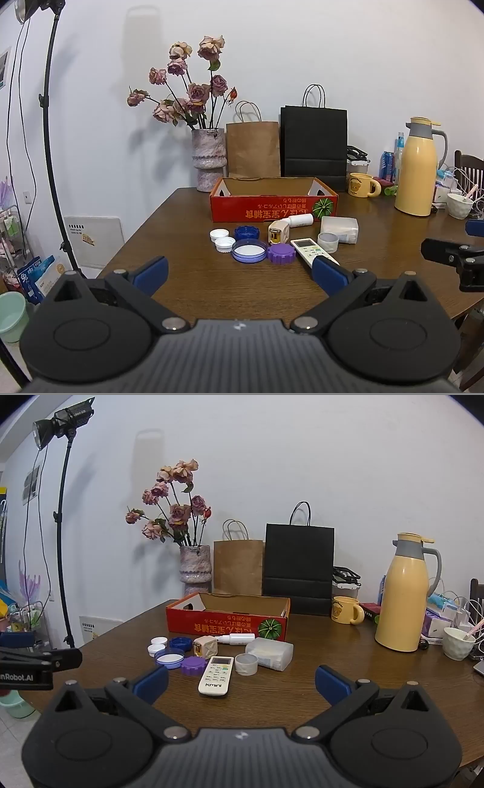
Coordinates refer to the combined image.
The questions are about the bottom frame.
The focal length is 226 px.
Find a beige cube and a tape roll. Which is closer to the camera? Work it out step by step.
Beige cube: pixel (205, 646), depth ≈ 46.4 cm
Tape roll: pixel (246, 664), depth ≈ 41.2 cm
Compare the depths: 41.2 < 46.4
Closer to the camera: tape roll
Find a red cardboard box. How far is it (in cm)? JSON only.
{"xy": [227, 626], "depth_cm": 57.5}
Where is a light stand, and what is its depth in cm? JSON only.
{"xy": [59, 546], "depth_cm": 71.7}
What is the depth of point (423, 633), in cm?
54.2
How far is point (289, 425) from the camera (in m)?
0.716
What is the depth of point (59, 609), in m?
1.266
